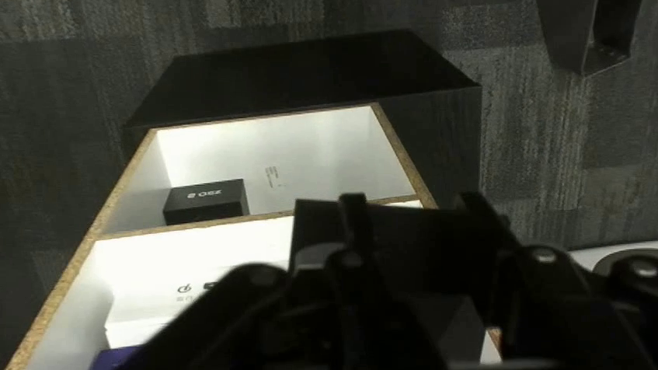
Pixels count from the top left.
| the spot at pixel (246, 244) depth from viewpoint (m) | 0.50 |
| nearer the camera, the spot at pixel (654, 200) or the spot at pixel (534, 30) | spot at pixel (534, 30) |
| camera distance difference the spot at pixel (41, 333) vs the spot at pixel (543, 262) (m) | 0.26 |
